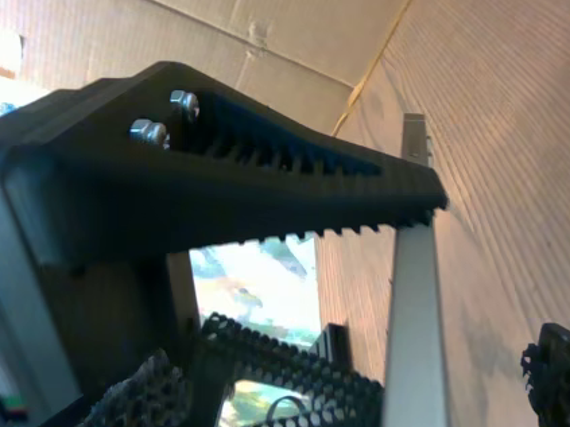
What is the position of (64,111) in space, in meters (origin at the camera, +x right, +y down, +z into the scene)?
(-0.039, -0.018, 0.083)

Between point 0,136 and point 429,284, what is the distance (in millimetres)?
70

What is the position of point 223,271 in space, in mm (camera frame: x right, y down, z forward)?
(-128, 123, 955)

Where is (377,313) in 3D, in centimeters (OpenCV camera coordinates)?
(9.2, 9.8, 42.1)

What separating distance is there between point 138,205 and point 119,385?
0.032 metres

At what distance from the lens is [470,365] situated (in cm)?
27.9

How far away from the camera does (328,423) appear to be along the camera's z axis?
12.8 cm

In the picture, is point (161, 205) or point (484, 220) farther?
point (484, 220)

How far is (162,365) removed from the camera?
8.8 cm

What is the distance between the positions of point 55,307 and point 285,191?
0.045m

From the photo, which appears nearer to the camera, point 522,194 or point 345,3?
point 522,194

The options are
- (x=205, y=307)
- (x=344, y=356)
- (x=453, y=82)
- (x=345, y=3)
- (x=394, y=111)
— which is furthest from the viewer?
(x=205, y=307)

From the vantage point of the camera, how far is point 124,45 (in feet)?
2.182

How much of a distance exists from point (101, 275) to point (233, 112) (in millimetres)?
46

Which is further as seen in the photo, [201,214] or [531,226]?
[531,226]

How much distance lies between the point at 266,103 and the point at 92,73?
0.262m

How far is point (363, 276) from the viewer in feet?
1.568

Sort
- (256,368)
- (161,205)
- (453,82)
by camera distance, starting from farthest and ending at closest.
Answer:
(453,82) → (256,368) → (161,205)

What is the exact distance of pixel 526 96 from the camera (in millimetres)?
305

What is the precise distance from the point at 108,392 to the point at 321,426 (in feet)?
0.238

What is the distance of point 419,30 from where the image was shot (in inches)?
20.95

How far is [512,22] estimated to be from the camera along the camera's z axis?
347 millimetres

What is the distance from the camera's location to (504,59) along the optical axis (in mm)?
344
